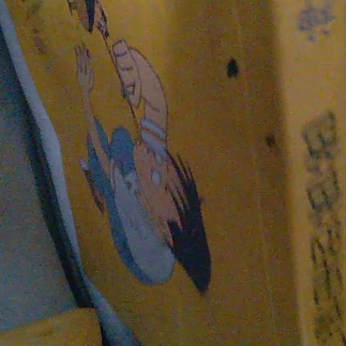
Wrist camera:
Gripper vs the book near <197, 124> in the camera picture: move up or move down to point straight at it? Use a full sentence. Answer: To be aimed dead at the book near <197, 124>, I should move in my camera view up.
Find the distance between the book near <197, 124> and the camera. Round it. Use a full sentence. Answer: By my estimate, the book near <197, 124> is 7 centimetres from the camera.
